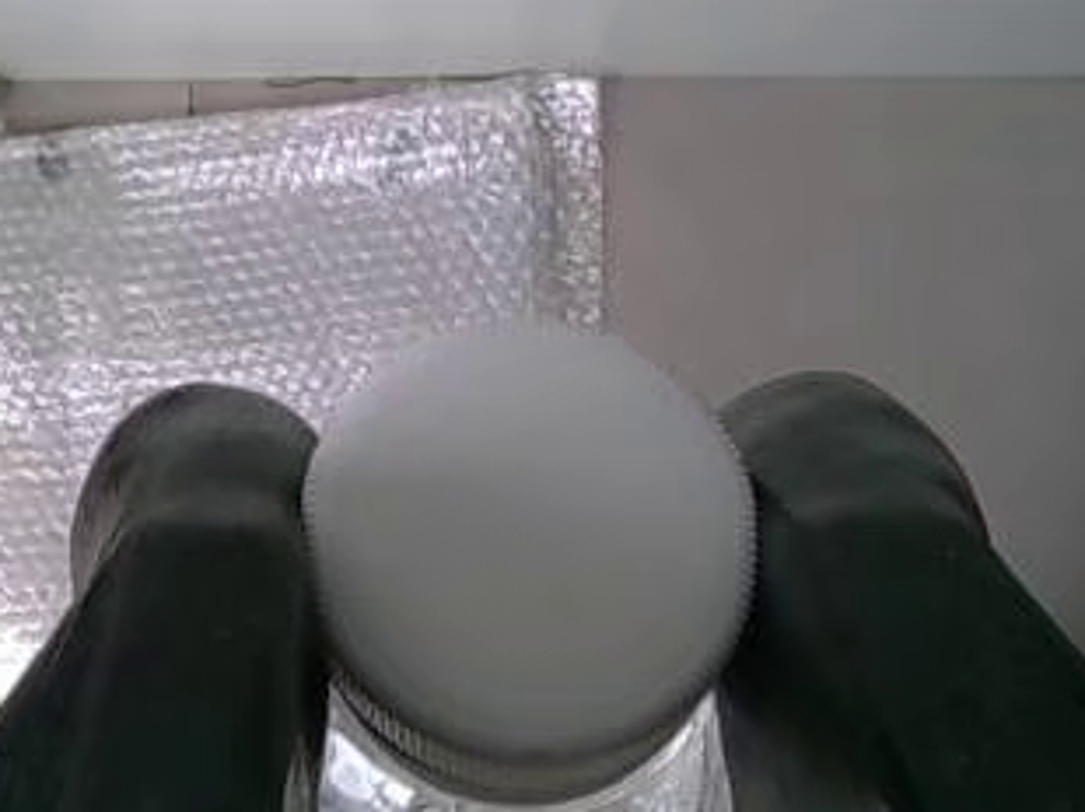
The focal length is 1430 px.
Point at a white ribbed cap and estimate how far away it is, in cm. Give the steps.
Pixel: (526, 505)
Endpoints: (499, 332), (576, 791)
Apparent size = √((576 − 499)² + (791 − 332)²) = 465 px
Real size ≈ 2.8 cm
Distance = focal length × real size ÷ apparent size = 1430 × 2.8 ÷ 465 = 8.6 cm
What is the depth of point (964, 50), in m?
0.558
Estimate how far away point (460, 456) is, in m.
0.084
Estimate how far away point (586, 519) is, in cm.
8.2
